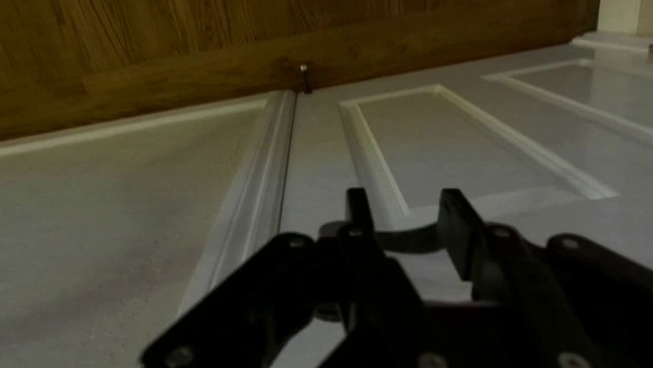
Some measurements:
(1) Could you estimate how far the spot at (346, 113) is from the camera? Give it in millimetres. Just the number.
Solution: 886
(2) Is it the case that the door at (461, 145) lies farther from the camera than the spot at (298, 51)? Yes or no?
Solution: no
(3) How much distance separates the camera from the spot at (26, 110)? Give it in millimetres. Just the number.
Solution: 1186
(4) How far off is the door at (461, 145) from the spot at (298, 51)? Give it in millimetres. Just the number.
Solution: 697
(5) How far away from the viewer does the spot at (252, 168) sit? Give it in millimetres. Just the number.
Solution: 621
